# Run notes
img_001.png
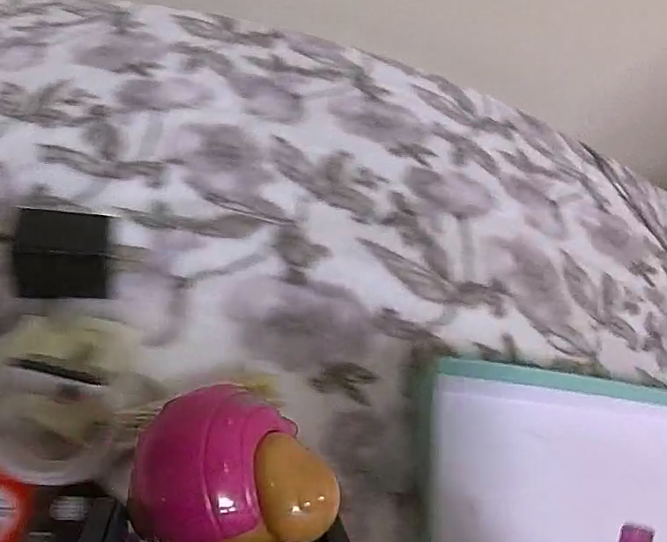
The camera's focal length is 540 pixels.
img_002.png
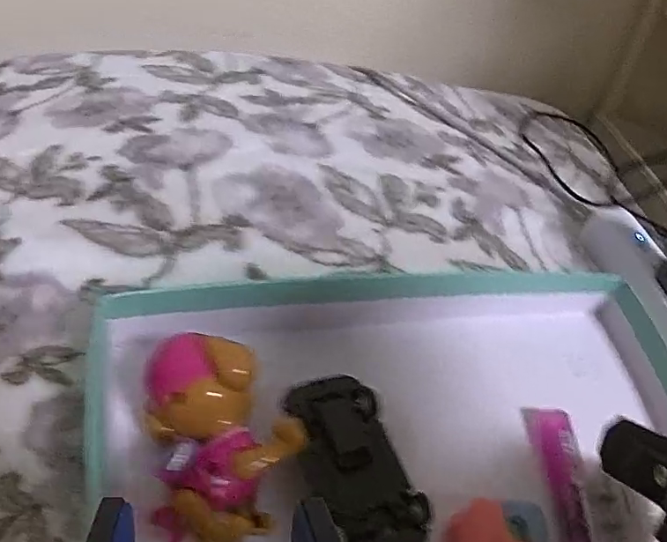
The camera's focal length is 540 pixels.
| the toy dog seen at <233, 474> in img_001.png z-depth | 0.089 meters |
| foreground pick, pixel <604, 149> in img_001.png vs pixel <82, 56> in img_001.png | Pixel <82, 56> in img_001.png |
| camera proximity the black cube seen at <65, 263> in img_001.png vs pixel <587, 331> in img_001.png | The black cube seen at <65, 263> in img_001.png |
